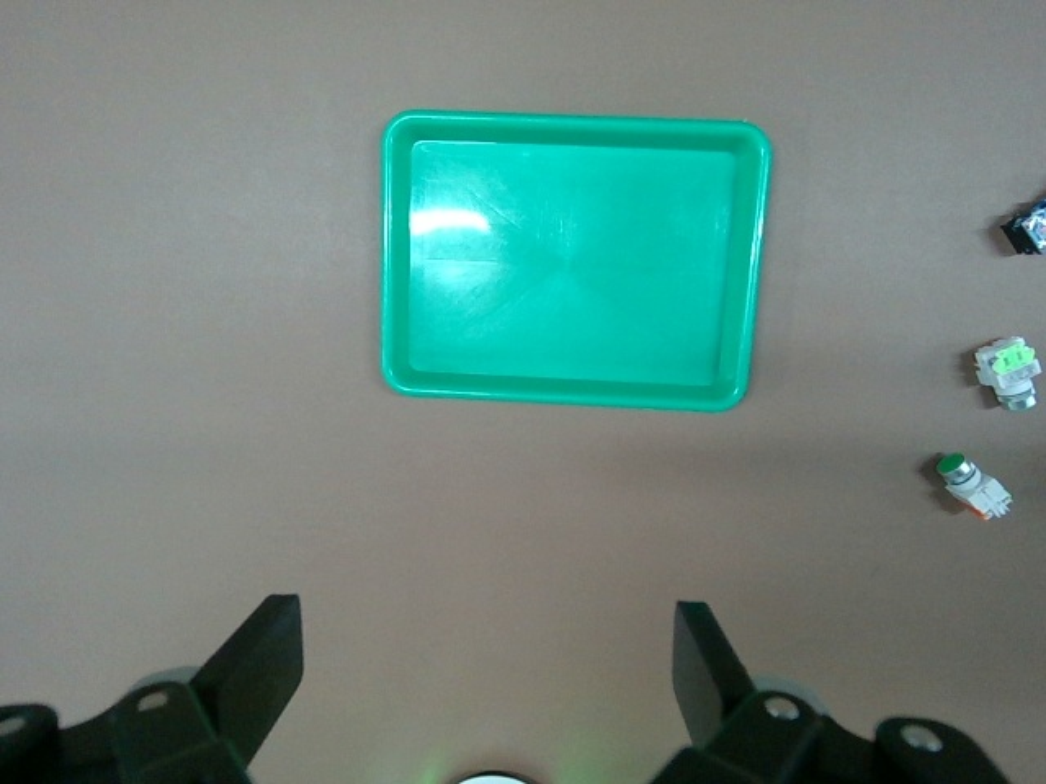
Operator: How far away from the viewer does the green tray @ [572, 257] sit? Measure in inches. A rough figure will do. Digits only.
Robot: 23
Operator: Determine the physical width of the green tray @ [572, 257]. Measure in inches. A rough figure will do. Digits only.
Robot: 13
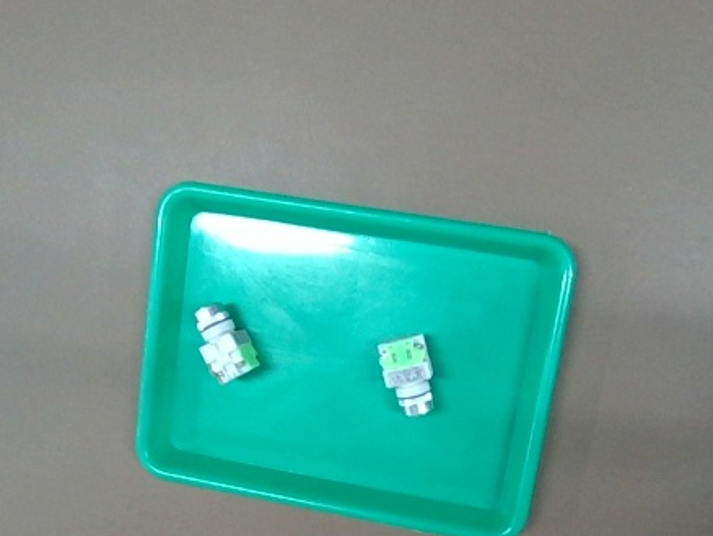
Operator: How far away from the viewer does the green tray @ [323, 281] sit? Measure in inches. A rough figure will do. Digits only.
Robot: 21
